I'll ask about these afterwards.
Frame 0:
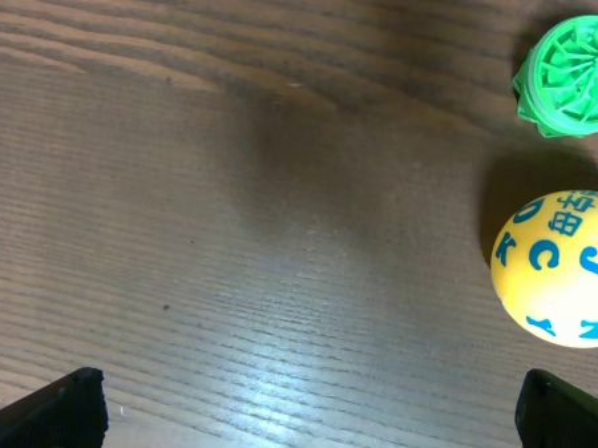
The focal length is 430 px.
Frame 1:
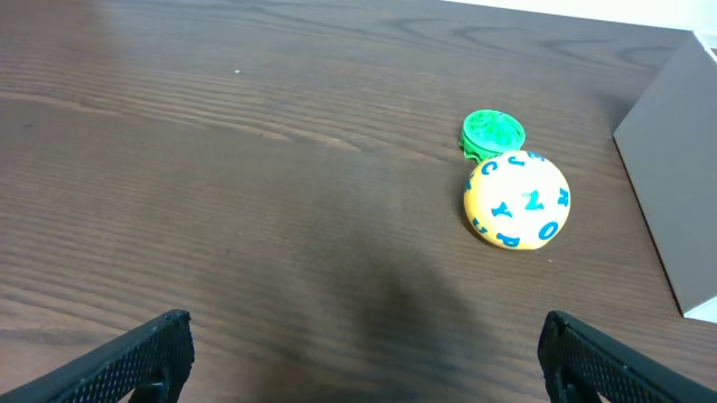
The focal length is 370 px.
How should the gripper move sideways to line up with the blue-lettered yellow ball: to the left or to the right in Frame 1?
right

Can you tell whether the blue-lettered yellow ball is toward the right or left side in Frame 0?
right

